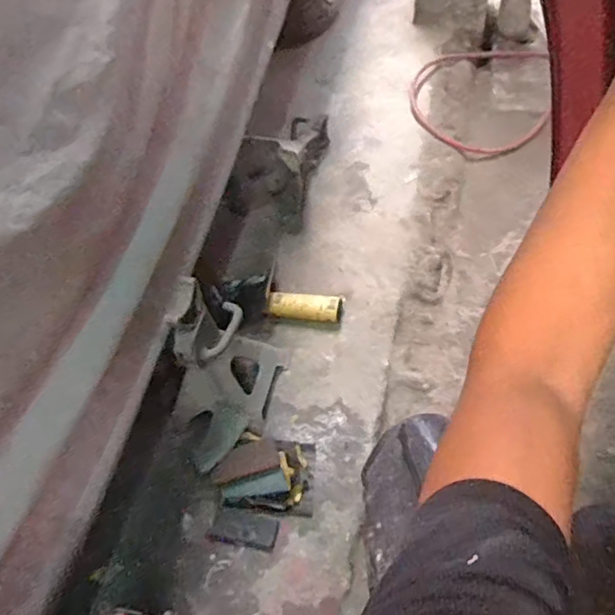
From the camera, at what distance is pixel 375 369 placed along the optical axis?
39.57 inches

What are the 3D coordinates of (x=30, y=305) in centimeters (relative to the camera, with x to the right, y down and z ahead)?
(-32.2, -0.3, 61.6)

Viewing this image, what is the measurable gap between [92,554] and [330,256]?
73.6 cm

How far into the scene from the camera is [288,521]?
0.846 m

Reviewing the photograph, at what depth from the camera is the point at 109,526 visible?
29.99 inches

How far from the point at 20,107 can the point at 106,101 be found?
0.475 feet

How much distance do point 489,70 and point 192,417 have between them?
1.318m

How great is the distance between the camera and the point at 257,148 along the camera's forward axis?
1266mm

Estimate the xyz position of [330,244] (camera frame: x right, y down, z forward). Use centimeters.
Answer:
(5.3, -14.4, 120.8)

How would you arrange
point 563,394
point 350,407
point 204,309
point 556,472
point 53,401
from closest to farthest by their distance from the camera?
point 556,472, point 563,394, point 53,401, point 204,309, point 350,407

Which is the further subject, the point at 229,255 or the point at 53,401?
the point at 229,255

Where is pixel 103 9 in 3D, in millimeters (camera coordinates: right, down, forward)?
(-243, -355, 631)

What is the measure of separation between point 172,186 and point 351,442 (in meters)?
0.521

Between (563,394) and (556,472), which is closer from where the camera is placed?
(556,472)

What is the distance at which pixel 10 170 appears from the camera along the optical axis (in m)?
0.515

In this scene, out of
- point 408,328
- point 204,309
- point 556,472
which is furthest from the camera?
point 408,328

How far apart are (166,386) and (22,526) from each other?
33.9 cm

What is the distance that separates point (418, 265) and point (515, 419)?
86.4 cm

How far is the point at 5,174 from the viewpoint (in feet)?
1.677

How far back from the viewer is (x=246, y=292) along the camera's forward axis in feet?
3.714

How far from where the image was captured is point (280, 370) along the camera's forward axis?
3.297 ft

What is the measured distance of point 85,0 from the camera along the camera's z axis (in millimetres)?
607
